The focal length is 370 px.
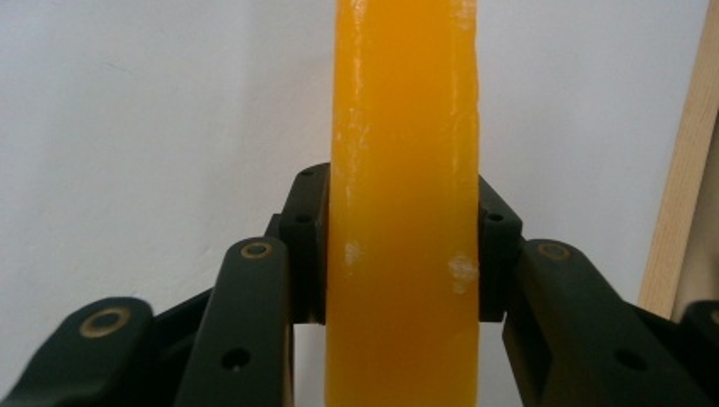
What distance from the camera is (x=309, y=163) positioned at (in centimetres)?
13.1

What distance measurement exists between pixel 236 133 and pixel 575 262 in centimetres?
11.0

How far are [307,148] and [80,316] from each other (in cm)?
8.5

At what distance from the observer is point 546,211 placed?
0.439ft

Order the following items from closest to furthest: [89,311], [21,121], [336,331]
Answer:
[89,311] → [336,331] → [21,121]

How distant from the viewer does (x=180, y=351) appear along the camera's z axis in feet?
0.22

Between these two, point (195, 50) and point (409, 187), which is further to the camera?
point (195, 50)

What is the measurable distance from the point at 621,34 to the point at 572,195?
0.07m

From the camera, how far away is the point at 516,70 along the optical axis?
139 mm

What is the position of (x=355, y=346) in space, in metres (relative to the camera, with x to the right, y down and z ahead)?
(-0.001, 0.031, 0.079)

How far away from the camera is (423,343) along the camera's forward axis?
7.9 centimetres

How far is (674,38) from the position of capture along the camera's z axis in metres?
0.14

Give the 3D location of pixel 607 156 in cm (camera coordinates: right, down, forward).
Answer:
(9.4, -1.7, 13.7)

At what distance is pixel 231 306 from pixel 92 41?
0.13 meters

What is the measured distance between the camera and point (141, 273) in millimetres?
123

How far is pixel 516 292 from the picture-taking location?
0.08 m

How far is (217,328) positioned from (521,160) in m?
0.12

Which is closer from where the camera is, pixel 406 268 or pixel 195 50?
pixel 406 268

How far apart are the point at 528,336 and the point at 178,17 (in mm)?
149

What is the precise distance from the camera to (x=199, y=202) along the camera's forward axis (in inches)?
4.99

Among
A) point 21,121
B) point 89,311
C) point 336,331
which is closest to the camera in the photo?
point 89,311

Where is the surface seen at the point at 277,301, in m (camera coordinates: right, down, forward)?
(-0.014, 0.017, 0.063)

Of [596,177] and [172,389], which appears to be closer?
[172,389]
